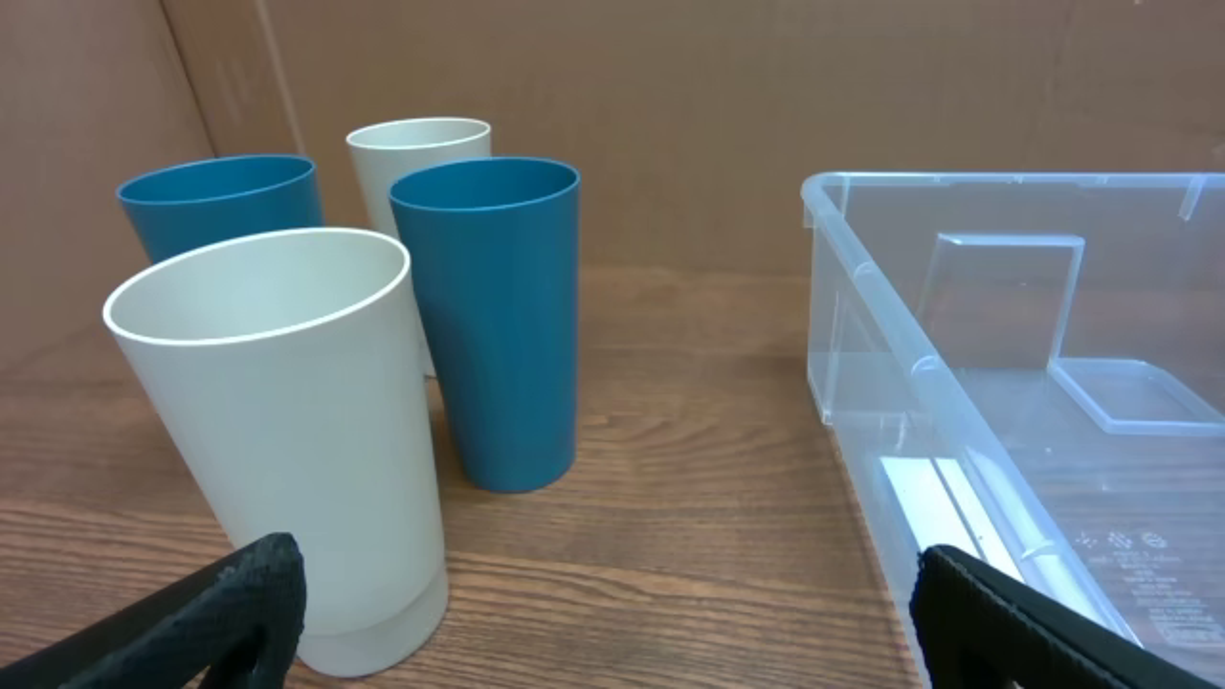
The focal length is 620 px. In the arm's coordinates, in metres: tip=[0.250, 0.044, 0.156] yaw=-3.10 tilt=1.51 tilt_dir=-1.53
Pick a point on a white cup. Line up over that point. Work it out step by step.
White cup: at (316, 431)
Where the gripper would land: below the picture
Offset right in the picture ~ -0.091 m
Offset up in the picture ~ 0.085 m
Picture right, in the arm's axes = (cos(yaw), sin(yaw)) = (cos(-3.10), sin(-3.10)) = (-0.999, -0.042)
Picture up, in the arm's axes = (-sin(yaw), cos(yaw)) = (0.042, -0.999)
Move = offset right * picture right + offset up * picture up = -0.091 * (-0.999, -0.042) + 0.085 * (0.042, -0.999) = (0.094, -0.081) m
New position = tip + move = (0.250, 0.044) + (0.094, -0.081) = (0.344, -0.037) m
Length of the move = sqrt(0.094**2 + (-0.081)**2) = 0.124 m
Lined up before moving (within 0.02 m)? 0.124 >= 0.02, so no
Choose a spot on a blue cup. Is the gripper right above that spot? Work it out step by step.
Blue cup: at (487, 209)
Where the gripper would land: below the picture
Offset right in the picture ~ -0.051 m
Offset up in the picture ~ 0.183 m
Picture right, in the arm's axes = (cos(yaw), sin(yaw)) = (cos(-3.10), sin(-3.10)) = (-0.999, -0.042)
Picture up, in the arm's axes = (-sin(yaw), cos(yaw)) = (0.042, -0.999)
Move = offset right * picture right + offset up * picture up = -0.051 * (-0.999, -0.042) + 0.183 * (0.042, -0.999) = (0.059, -0.181) m
New position = tip + move = (0.250, 0.044) + (0.059, -0.181) = (0.309, -0.137) m
Length of the move = sqrt(0.059**2 + (-0.181)**2) = 0.190 m
Lined up (within 0.02 m)? 0.190 >= 0.02, so no
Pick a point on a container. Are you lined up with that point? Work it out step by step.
Container: at (1019, 314)
Where the gripper would land: below the picture
Offset right in the picture ~ 0.271 m
Offset up in the picture ~ 0.304 m
Picture right, in the arm's axes = (cos(yaw), sin(yaw)) = (cos(-3.10), sin(-3.10)) = (-0.999, -0.042)
Picture up, in the arm's axes = (-sin(yaw), cos(yaw)) = (0.042, -0.999)
Move = offset right * picture right + offset up * picture up = 0.271 * (-0.999, -0.042) + 0.304 * (0.042, -0.999) = (-0.258, -0.315) m
New position = tip + move = (0.250, 0.044) + (-0.258, -0.315) = (-0.008, -0.271) m
Length of the move = sqrt((-0.258)**2 + (-0.315)**2) = 0.407 m
Lined up (within 0.02 m)? 0.407 >= 0.02, so no
